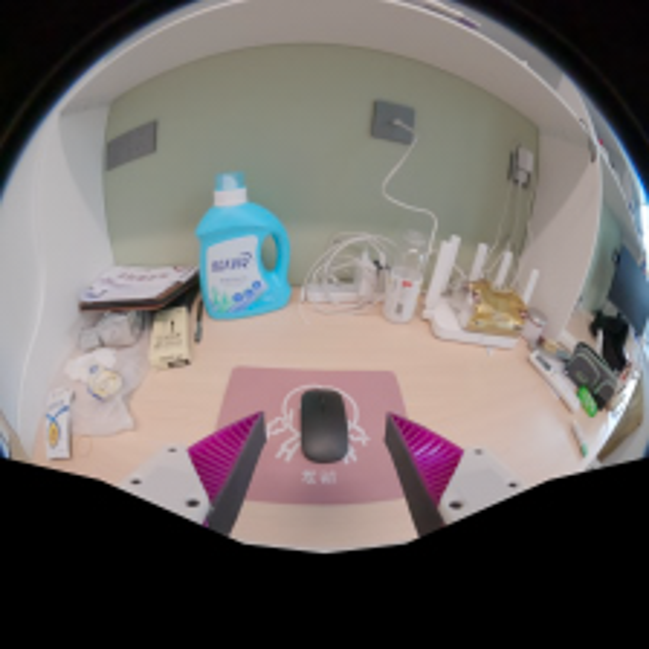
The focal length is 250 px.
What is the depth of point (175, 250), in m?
0.52
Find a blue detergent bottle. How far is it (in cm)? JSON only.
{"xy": [236, 282], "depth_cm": 44.1}
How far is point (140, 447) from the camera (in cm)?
24.2
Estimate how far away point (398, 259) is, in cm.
45.0
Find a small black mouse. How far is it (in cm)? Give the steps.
Position in the image: (323, 409)
Opposite edges: (302, 425), (346, 425)
Size in pixels = 346 - 302 = 44 px
Actual size ≈ 5.3 cm
Depth = focal length × actual size / size in pixels = 250 × 5.3 / 44 = 30.1 cm
